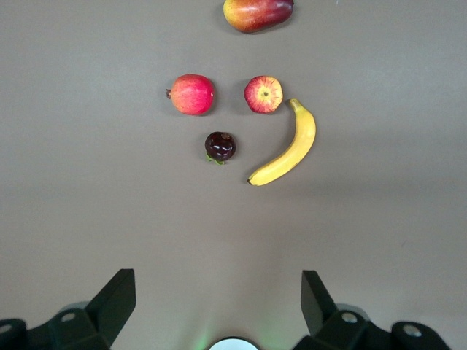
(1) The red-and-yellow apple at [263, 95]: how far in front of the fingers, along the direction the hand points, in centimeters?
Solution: 35.9 centimeters
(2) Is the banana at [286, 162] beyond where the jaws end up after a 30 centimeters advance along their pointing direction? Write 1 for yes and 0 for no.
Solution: 1
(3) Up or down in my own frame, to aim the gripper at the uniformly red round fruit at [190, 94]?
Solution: Up
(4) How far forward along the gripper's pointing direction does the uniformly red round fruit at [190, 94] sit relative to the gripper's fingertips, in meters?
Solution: 0.359 meters
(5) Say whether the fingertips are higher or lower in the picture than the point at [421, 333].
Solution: Higher
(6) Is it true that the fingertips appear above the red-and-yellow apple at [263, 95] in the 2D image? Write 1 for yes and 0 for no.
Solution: 0
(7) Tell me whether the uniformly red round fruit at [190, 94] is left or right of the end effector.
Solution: Left
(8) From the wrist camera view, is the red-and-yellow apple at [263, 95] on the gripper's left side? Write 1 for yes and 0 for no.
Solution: 0
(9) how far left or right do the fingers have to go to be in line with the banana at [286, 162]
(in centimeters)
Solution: 11.0 centimeters right
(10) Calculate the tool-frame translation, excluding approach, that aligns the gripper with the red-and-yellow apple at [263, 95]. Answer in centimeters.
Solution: 6.0 centimeters right; 18.0 centimeters up
